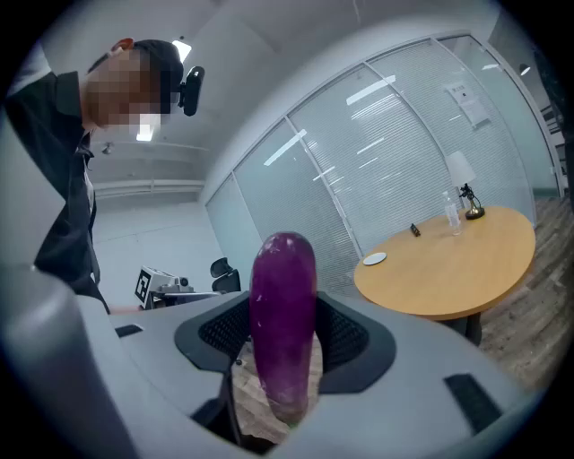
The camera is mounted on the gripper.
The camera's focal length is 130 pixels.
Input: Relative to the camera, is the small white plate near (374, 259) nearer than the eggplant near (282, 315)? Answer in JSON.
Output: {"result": false}
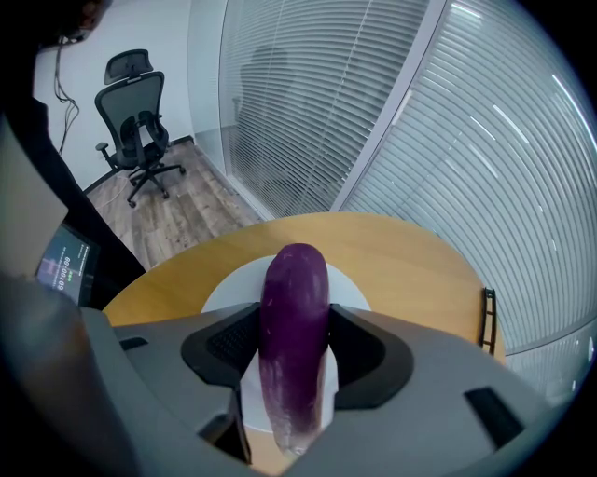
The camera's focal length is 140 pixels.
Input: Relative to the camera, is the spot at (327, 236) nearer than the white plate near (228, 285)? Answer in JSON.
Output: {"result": false}
